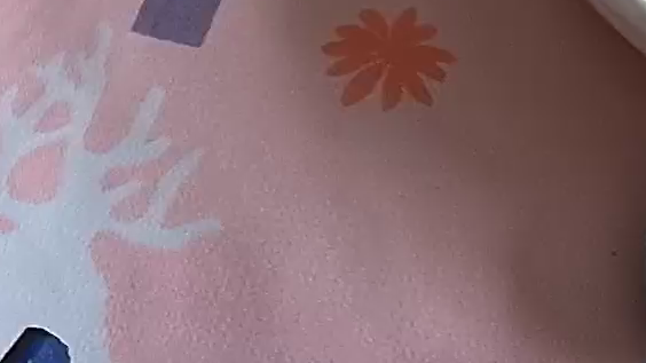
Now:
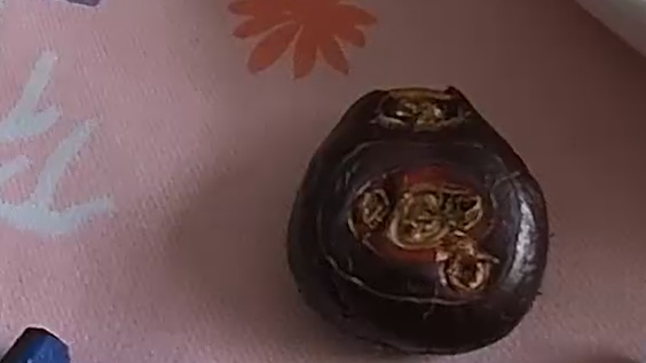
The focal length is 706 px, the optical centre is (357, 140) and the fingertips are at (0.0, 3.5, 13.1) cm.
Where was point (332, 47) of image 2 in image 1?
[416, 83]
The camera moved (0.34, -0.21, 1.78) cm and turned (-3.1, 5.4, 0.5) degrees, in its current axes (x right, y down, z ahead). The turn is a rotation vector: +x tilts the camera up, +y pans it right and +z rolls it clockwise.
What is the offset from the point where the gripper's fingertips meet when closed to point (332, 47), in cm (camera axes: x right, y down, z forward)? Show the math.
Match in image 1: (416, 83)
Lens distortion: small
Without the rotation = (416, 83) rotated by (3.1, -5.4, -0.5) degrees = (349, 44)
Parallax in x = 349 - 332 = 17 px
Pixels from centre = 349 - 357 = -8 px
Depth = (focal length * move right - pixels from centre * move ahead) / parallax = (706 * 0.34 - (-8) * 1.78) / 17 = (240.04 - (-14.24)) / 17 = 254.28 / 17 = 15.0 cm
Right of the camera = (x - centre x) * depth / focal length = (332 - 357) * 15.0 / 706 = -0.5 cm
Down from the camera = (y - centre y) * depth / focal length = (47 - 140) * 15.0 / 706 = -2.0 cm
From the fingertips = (right, down, depth) - fingertips = (-0.5, -2.0, 15.0) - (0.0, 3.5, 13.1) = (-0.5, -5.5, 1.9) cm
Between the fingers? no
